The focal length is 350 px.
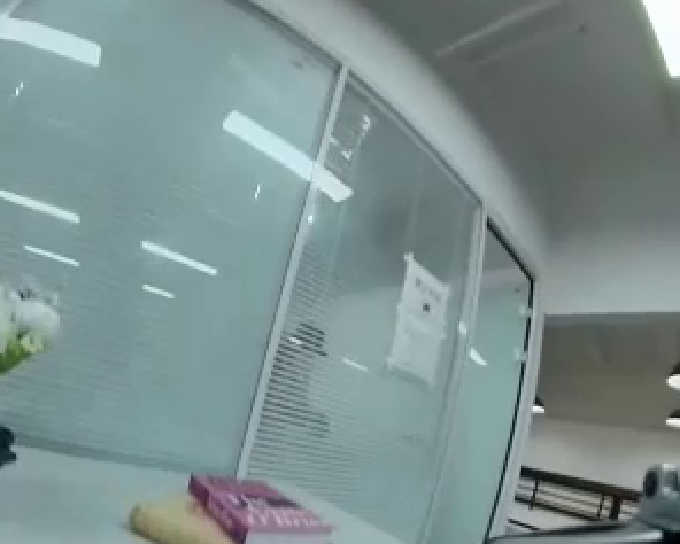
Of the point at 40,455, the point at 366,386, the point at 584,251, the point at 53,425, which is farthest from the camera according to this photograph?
the point at 584,251

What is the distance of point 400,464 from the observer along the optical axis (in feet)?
4.450

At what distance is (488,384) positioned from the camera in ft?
6.807

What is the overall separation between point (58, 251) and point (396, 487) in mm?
1513

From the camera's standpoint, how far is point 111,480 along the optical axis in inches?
20.40

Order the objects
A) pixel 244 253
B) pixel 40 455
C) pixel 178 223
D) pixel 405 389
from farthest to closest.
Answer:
1. pixel 405 389
2. pixel 244 253
3. pixel 178 223
4. pixel 40 455

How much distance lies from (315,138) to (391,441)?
1229 mm

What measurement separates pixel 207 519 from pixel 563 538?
454mm

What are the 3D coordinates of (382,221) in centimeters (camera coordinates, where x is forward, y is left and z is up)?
(151.0, -17.5, 21.0)

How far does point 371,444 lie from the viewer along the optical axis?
4.093ft

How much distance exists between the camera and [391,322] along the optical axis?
1437 mm

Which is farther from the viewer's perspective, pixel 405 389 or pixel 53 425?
pixel 405 389

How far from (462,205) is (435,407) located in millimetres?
1133

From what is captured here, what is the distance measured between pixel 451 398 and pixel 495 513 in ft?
3.875

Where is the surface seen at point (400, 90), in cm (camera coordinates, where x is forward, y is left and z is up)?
(185.2, -32.4, 94.4)

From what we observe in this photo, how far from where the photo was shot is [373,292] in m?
1.389

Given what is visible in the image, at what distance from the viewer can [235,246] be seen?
1029 mm

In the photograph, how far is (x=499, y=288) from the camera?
233.6 cm

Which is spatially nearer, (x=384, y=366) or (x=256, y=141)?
(x=256, y=141)

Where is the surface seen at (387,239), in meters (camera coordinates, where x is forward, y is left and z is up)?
(1.505, -0.194, 0.135)

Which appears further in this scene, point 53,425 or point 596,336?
point 596,336

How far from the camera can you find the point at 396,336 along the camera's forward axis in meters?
1.437

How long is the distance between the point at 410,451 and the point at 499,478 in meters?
1.255
